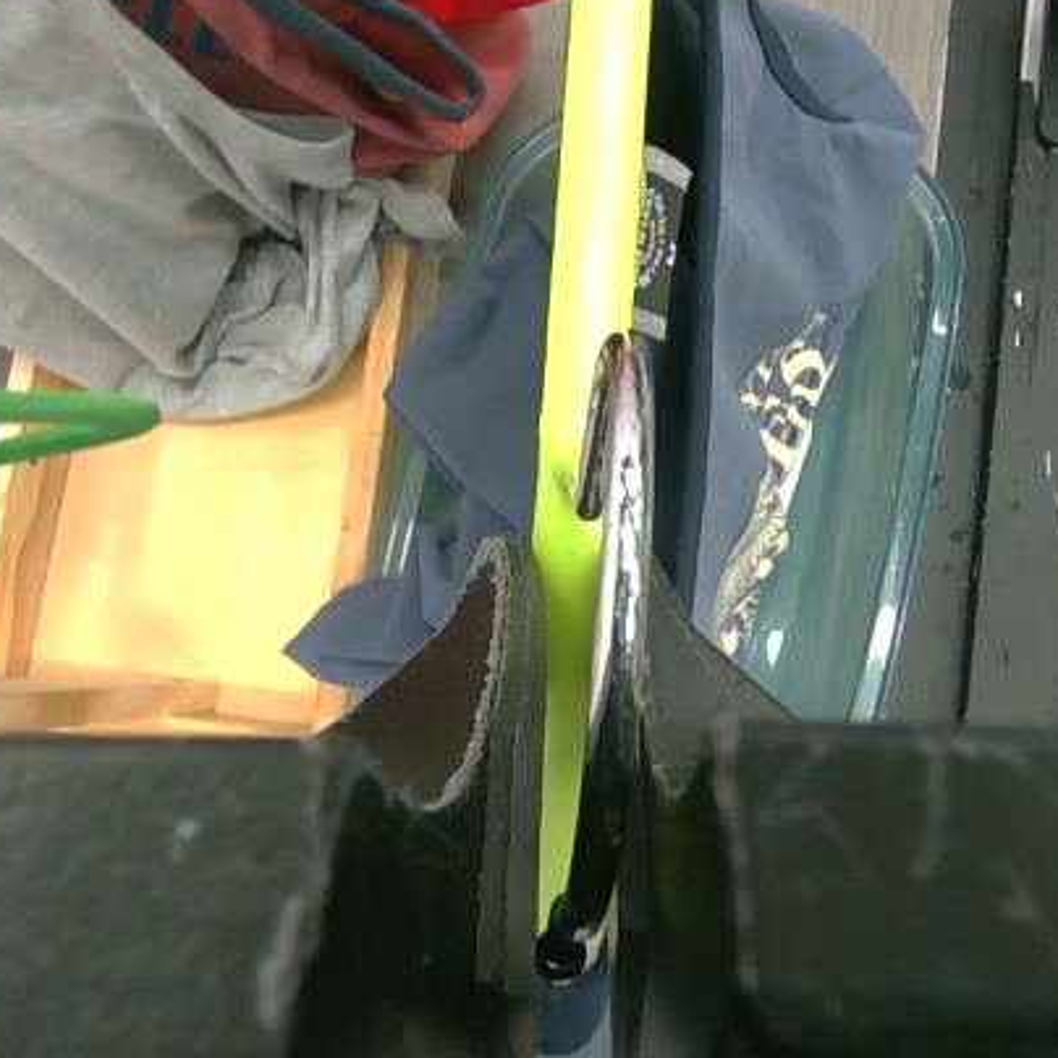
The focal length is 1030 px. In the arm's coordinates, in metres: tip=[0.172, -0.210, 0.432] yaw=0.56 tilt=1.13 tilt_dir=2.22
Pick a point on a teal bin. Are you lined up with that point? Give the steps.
Teal bin: at (834, 598)
Spot straight below the gripper: (729, 656)
Error right in the image ≈ 0.056 m
Error up in the image ≈ 0.030 m
Image right, in the arm's axes = (cos(yaw), sin(yaw)) = (cos(0.56), sin(0.56)) = (0.847, 0.531)
Image up, in the arm's axes = (-sin(yaw), cos(yaw)) = (-0.531, 0.847)
Move = error right · image right + error up · image up = 0.056 · (0.847, 0.531) + 0.030 · (-0.531, 0.847) = (0.032, 0.055) m
New position = tip + move = (0.172, -0.210) + (0.032, 0.055) = (0.204, -0.155) m
Distance to move = √(0.032² + 0.055²) = 0.064 m
Lined up (within 0.02 m)? 0.064 ≥ 0.02, so no
